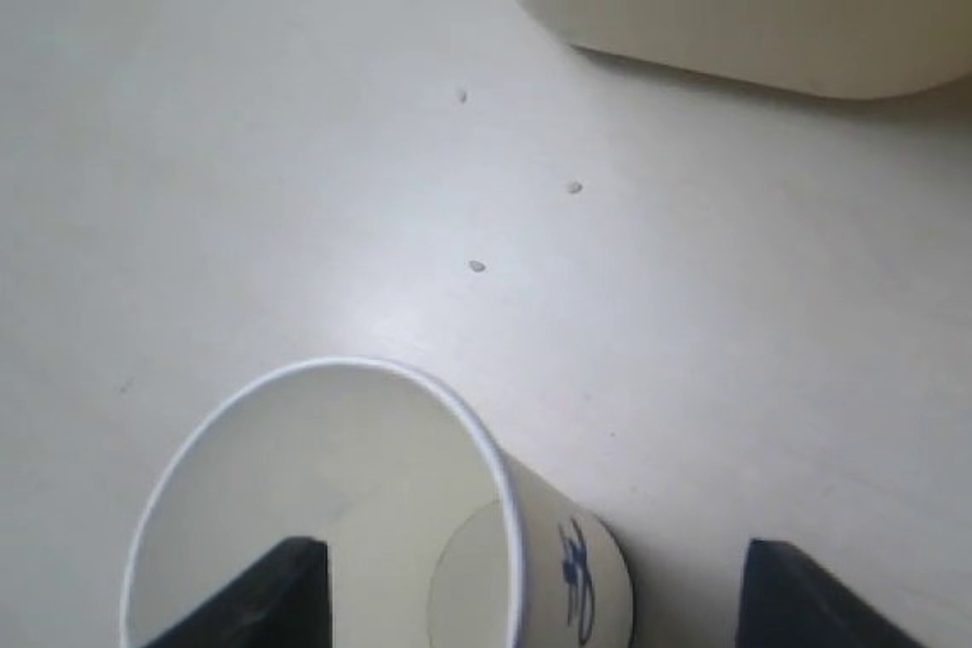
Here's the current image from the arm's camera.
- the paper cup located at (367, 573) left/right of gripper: left
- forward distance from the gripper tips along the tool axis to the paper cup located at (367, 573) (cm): 6.5
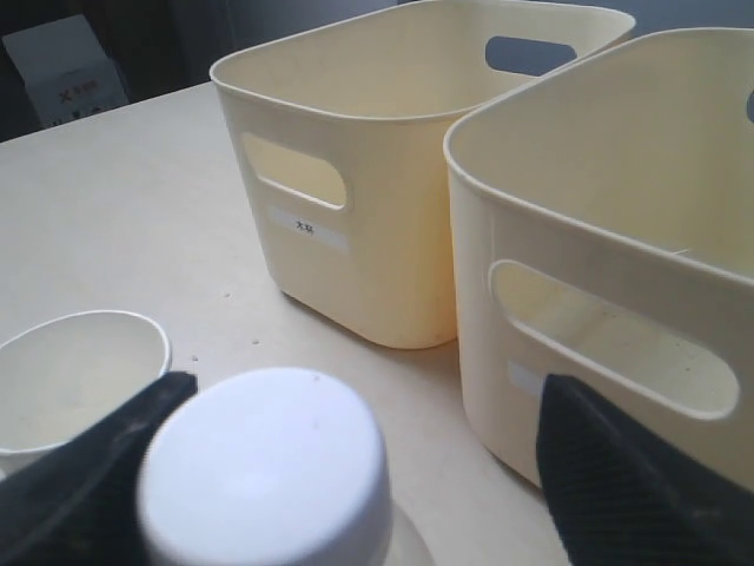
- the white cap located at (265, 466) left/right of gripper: left
